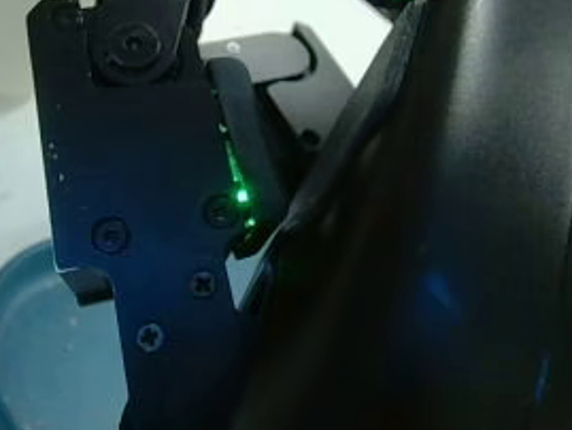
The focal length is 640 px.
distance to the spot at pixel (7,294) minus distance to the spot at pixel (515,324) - 13 cm
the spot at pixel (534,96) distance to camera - 7 cm
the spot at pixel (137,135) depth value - 8 cm
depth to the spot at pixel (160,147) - 8 cm
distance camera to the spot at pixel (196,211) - 8 cm
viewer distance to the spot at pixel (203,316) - 7 cm
